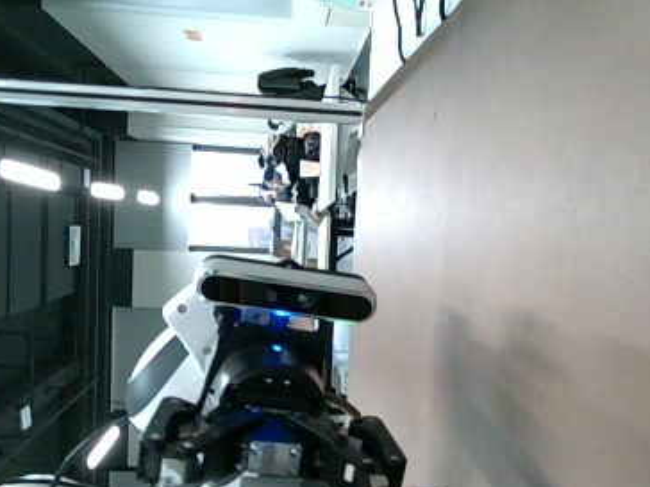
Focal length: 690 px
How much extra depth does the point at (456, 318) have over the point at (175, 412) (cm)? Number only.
24.0
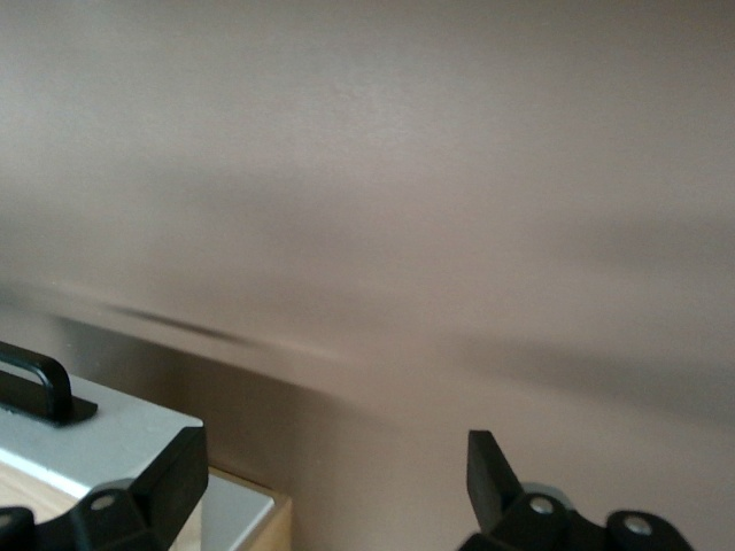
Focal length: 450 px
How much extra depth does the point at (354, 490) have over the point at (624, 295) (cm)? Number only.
11.5
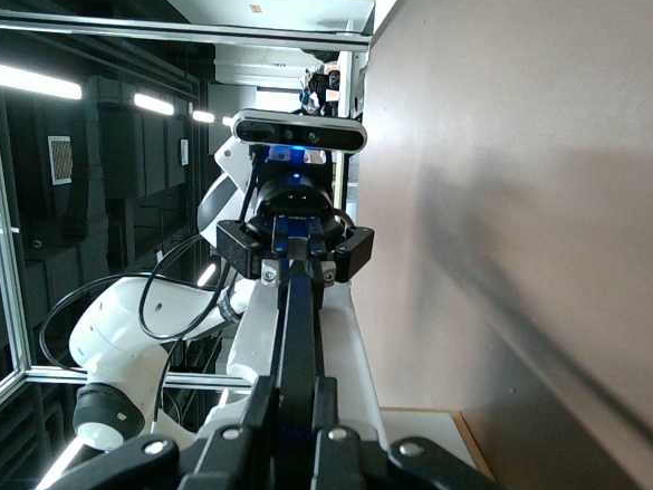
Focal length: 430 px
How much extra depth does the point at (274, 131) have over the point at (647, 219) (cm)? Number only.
12.8
